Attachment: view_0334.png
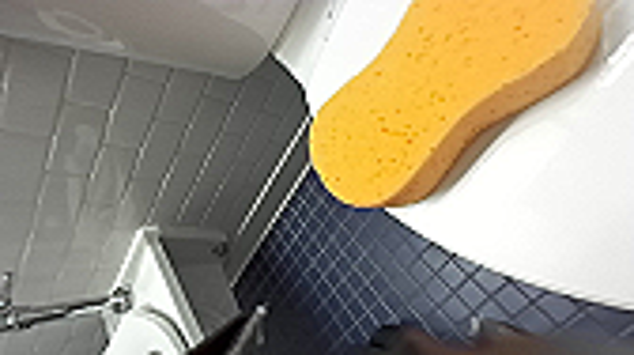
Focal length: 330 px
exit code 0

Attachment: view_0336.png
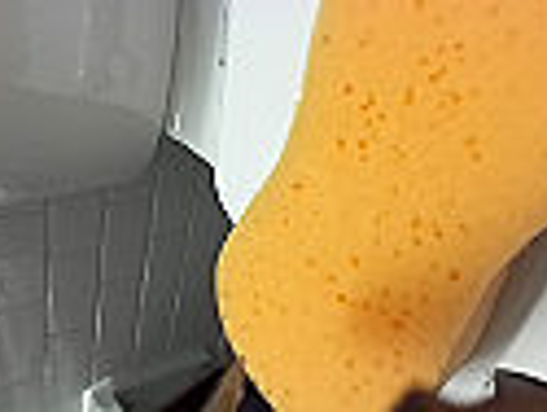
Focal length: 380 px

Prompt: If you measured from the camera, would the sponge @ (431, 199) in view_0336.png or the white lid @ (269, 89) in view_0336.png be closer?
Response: The sponge is closest.

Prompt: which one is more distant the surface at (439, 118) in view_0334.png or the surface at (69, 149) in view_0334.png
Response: The surface at (69, 149) in view_0334.png is farther.

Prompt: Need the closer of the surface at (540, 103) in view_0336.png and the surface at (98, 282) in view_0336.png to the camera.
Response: That would be the surface at (540, 103) in view_0336.png.

